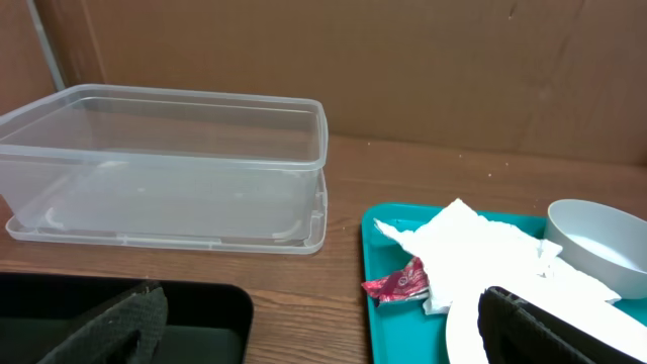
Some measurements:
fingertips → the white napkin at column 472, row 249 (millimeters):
288
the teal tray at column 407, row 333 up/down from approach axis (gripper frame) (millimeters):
157 down
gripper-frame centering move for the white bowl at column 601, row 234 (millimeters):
322 right, 148 down
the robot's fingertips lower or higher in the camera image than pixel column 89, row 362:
higher
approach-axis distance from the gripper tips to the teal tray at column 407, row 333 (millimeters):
117
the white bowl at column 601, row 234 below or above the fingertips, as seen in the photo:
above
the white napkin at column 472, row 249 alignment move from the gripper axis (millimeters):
152 right, 137 down
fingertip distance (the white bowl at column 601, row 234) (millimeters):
431
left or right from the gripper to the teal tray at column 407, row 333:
right
